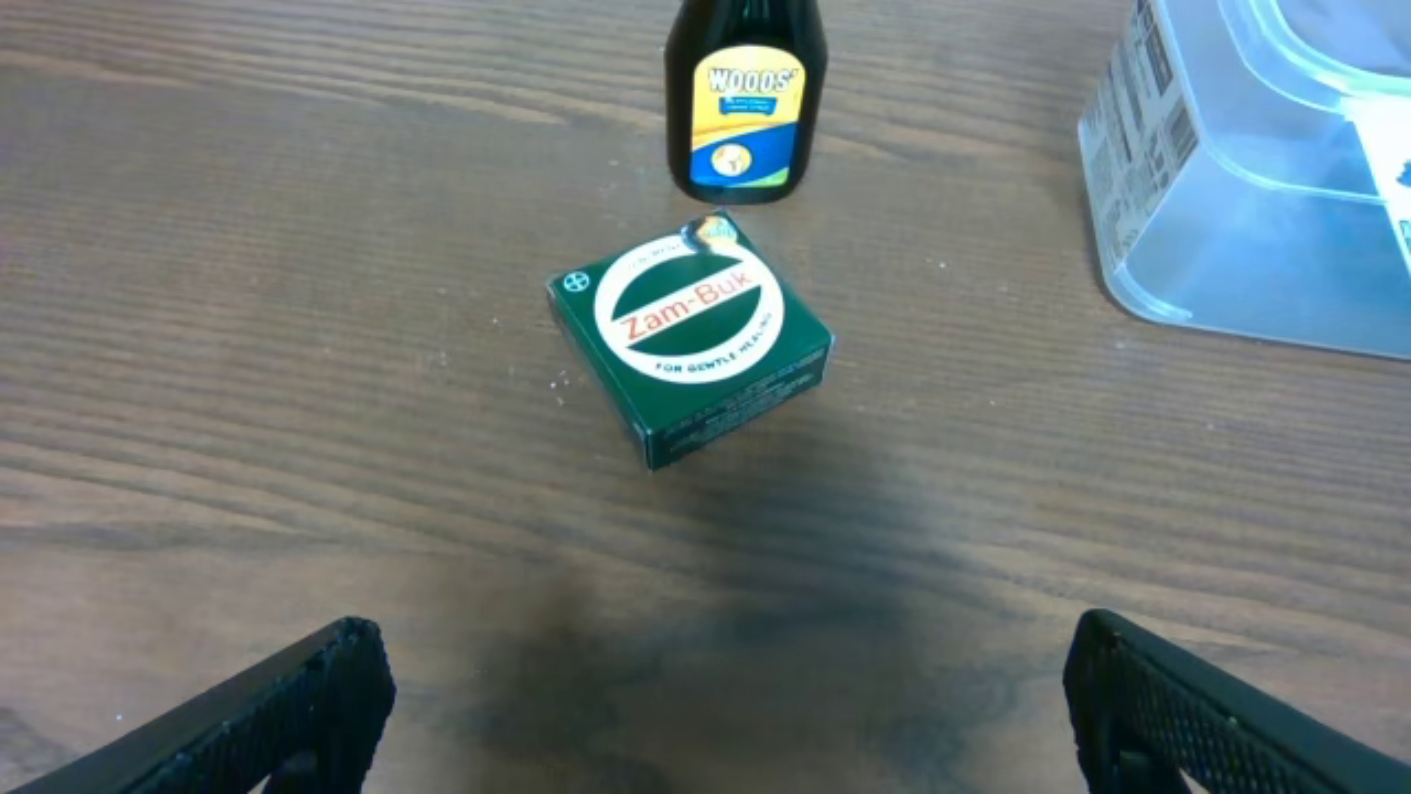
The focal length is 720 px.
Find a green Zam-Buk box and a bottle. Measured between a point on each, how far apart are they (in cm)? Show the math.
Green Zam-Buk box: at (702, 342), depth ~ 20.9 cm
Bottle: at (746, 47), depth ~ 21.9 cm
Offset in the image plane ~ 9.3 cm
Depth offset = 21.9 - 20.9 = 1.0 cm
Total distance = sqrt(offset in the image plane**2 + depth offset**2) = sqrt(9.3**2 + 1.0**2) = 9.4 cm
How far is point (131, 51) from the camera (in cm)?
31.0
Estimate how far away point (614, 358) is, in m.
0.205
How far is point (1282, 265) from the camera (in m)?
0.208
